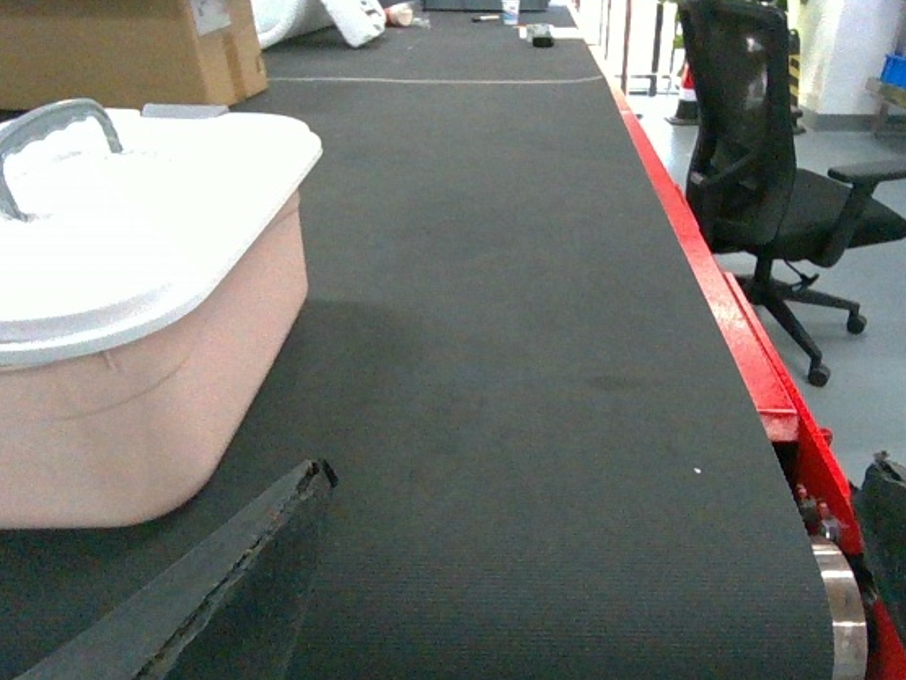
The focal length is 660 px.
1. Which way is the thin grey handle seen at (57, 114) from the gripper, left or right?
left
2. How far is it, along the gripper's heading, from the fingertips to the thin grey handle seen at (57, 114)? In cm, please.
32.2
